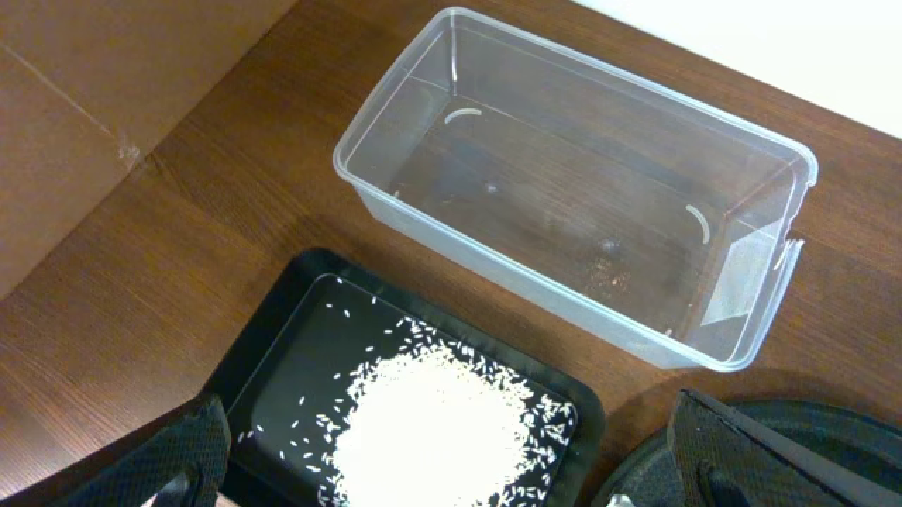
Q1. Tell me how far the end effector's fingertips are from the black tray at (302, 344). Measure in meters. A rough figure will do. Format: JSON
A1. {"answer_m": 0.32}

